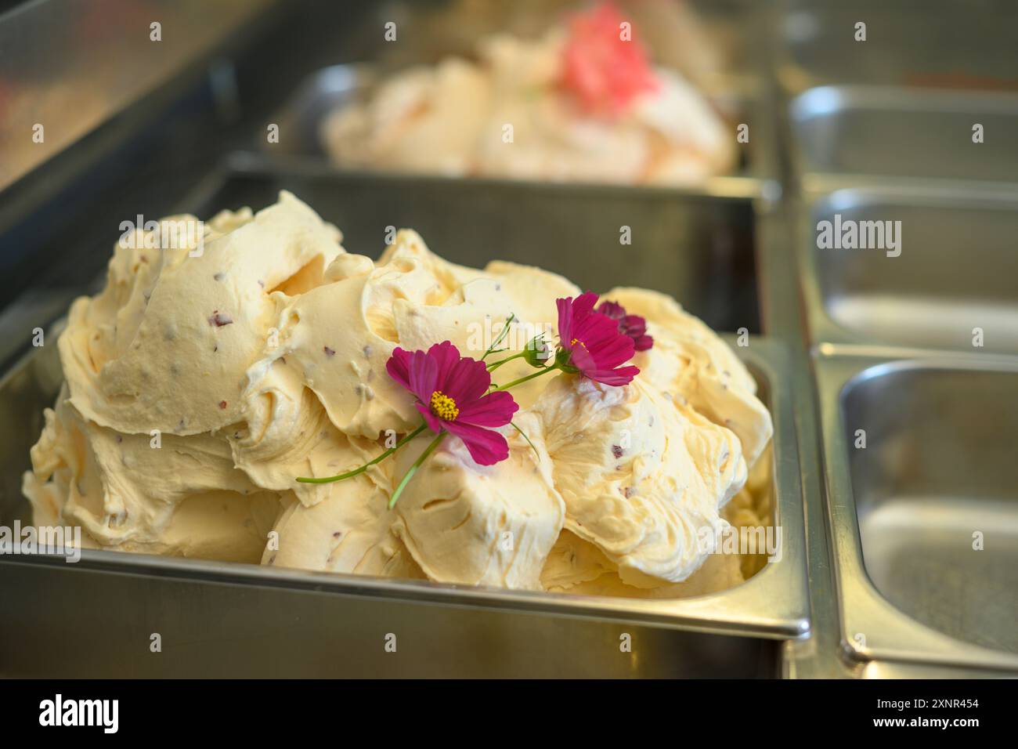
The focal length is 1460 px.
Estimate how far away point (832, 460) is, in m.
0.677
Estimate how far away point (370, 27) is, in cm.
120.5
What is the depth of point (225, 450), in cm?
60.5
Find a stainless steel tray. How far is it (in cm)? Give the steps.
Location: (362, 77)
Edge pixels: (281, 109), (774, 150)
Size in pixels = sqrt((774 - 281)^2 + (150 - 109)^2) = 495 px
Real size ≈ 36.6 cm
Depth = focal length * real size / size in pixels = 1460 * 36.6 / 495 = 108.0 cm
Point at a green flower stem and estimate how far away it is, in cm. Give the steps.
Location: (366, 464)
Edge pixels: (302, 483), (427, 427)
Size in pixels = sqrt((427 - 302)^2 + (483 - 427)^2) = 137 px
Real size ≈ 5.4 cm
Depth = focal length * real size / size in pixels = 1460 * 5.4 / 137 = 57.5 cm
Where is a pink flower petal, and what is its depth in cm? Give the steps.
Location: (481, 443)
Edge pixels: (446, 422), (506, 457)
Size in pixels = sqrt((506 - 446)^2 + (457 - 422)^2) = 69 px
Real size ≈ 2.7 cm
Depth = focal length * real size / size in pixels = 1460 * 2.7 / 69 = 57.1 cm
